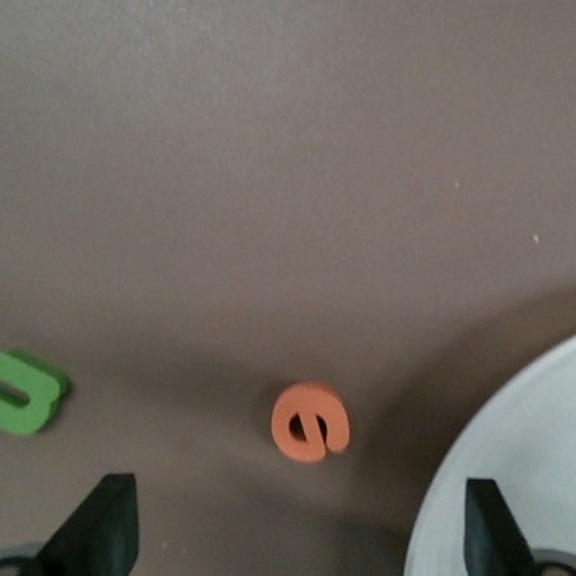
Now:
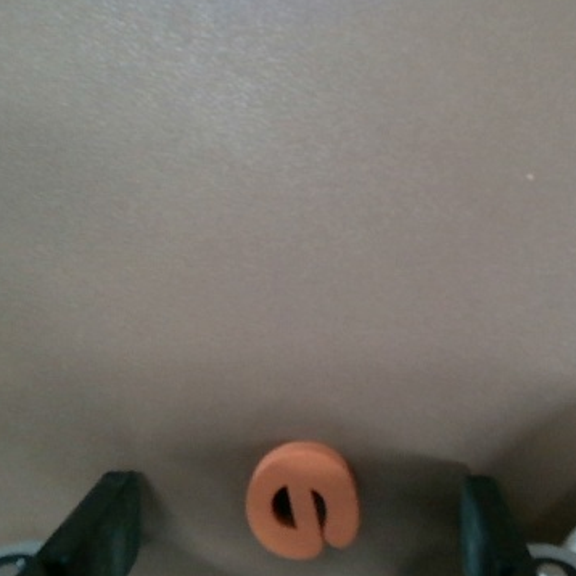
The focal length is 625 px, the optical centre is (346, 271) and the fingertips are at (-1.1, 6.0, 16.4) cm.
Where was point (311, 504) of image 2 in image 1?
[316, 424]
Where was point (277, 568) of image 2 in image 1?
[294, 469]
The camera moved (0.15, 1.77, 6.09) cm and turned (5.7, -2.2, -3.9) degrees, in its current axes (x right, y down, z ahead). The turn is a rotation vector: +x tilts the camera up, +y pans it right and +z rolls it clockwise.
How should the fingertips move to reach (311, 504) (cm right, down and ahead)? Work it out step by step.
Same point in image 1: (316, 424)
Lens distortion: small, but the shift is too small to rely on once the turn is undone
Estimated depth ≈ 14.3 cm
Right of the camera = (x - centre x) × depth / focal length = (311 - 346) × 14.3 / 625 = -0.8 cm
Down from the camera = (y - centre y) × depth / focal length = (504 - 271) × 14.3 / 625 = 5.3 cm
Offset = (right, down, depth) - fingertips = (-0.8, 5.3, 14.3) - (-1.1, 6.0, 16.4) = (0.3, -0.7, -2.1) cm
Is that point where the fingertips would close? yes
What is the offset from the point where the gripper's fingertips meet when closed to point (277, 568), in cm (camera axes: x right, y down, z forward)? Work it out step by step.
Same point in image 1: (294, 469)
Lens distortion: small
Without the rotation = (294, 469) rotated by (-5.7, 2.2, 3.9) degrees = (301, 536)
Shift in y = 536 - 568 = -32 px
Pixels from centre = 536 - 271 = 265 px
Depth = (focal length × move down - pixels from centre × move ahead) / shift = (625 × 1.77 - 265 × 6.09) / (-32) = (1106.25 - 1613.85) / (-32) = -507.6 / (-32) = 15.9 cm
Right of the camera = (x - centre x) × depth / focal length = (277 - 346) × 15.9 / 625 = -1.8 cm
Down from the camera = (y - centre y) × depth / focal length = (568 - 271) × 15.9 / 625 = 7.6 cm
Offset = (right, down, depth) - fingertips = (-1.8, 7.6, 15.9) - (-1.1, 6.0, 16.4) = (-0.7, 1.6, -0.5) cm
Is that point where the fingertips would close? maybe
